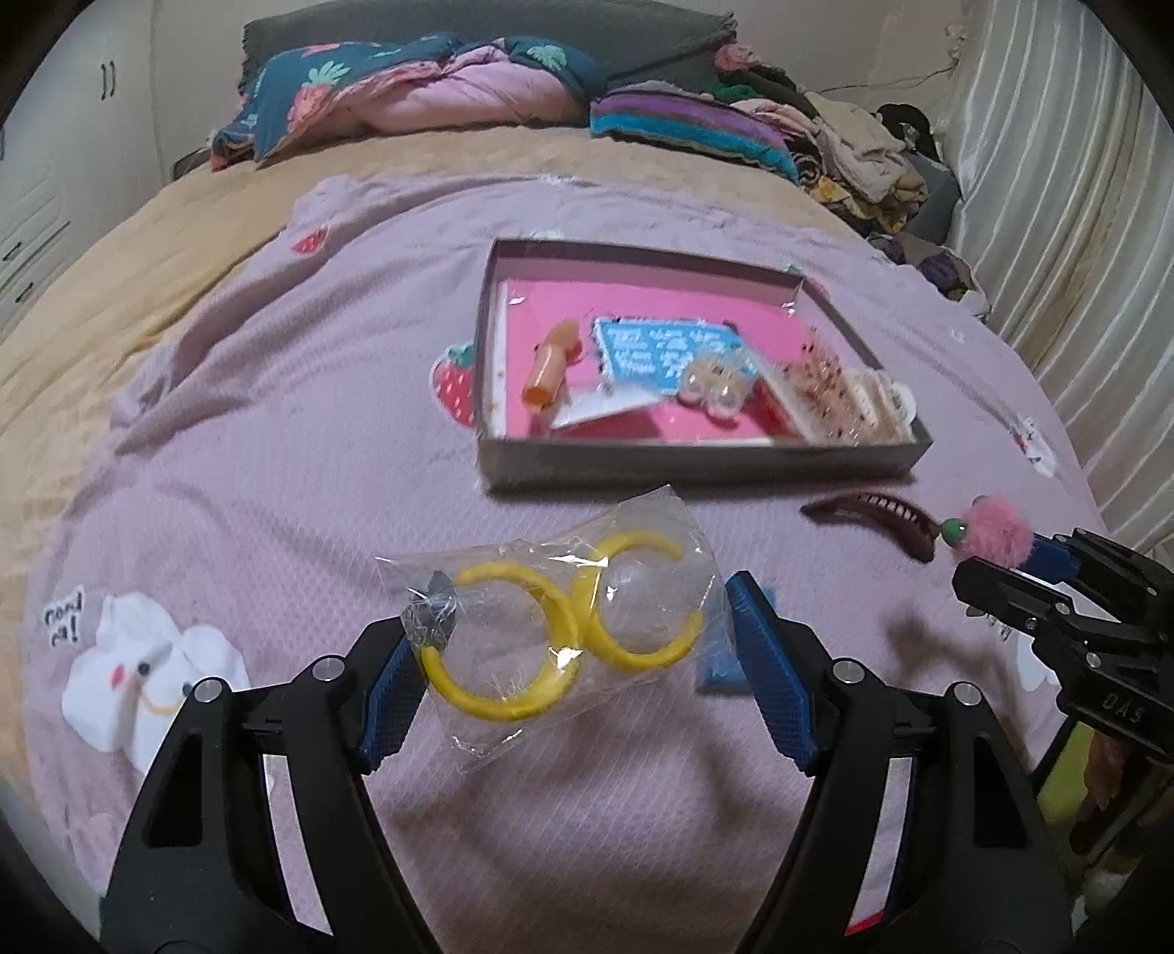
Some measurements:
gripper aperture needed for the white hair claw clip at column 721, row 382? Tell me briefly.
Approximately 1.7 inches.
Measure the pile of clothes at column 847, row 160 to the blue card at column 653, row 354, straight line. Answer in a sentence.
My estimate is 67.6 inches.
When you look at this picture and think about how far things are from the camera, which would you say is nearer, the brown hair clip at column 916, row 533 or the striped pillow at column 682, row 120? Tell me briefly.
The brown hair clip, by the look of it.
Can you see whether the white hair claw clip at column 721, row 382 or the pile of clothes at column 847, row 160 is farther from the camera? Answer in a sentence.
The more distant is the pile of clothes.
